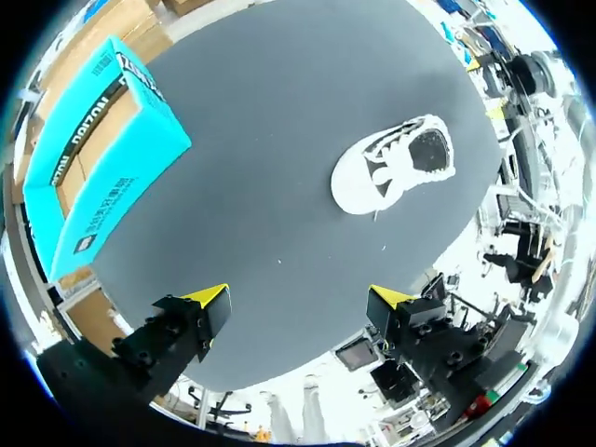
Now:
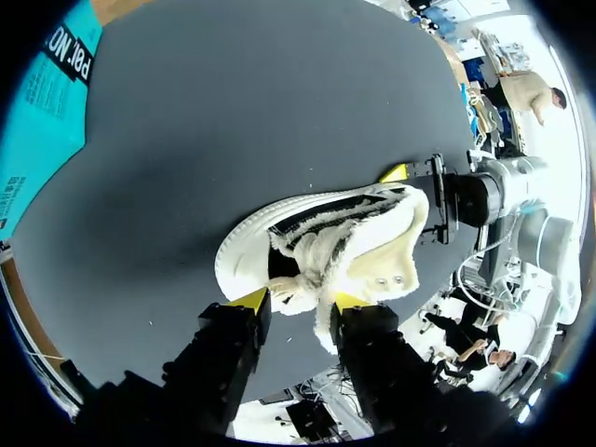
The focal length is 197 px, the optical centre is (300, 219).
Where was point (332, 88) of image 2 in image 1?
[358, 69]
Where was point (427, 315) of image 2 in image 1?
[485, 256]
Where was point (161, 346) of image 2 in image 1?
[288, 283]
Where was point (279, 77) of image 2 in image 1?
[324, 71]
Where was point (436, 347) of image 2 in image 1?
[499, 292]
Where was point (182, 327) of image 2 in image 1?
[307, 254]
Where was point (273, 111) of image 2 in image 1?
[331, 92]
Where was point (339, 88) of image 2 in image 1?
[361, 67]
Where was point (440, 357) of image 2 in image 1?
[504, 302]
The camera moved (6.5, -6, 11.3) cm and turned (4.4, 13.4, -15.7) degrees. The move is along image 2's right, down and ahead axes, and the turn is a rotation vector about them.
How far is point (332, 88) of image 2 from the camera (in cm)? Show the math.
Match in image 1: (358, 69)
Lens distortion: too large to triangulate
Depth ≈ 20.2 cm
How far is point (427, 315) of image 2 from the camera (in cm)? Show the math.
Match in image 1: (485, 256)
Lens distortion: too large to triangulate
Depth ≈ 170.0 cm
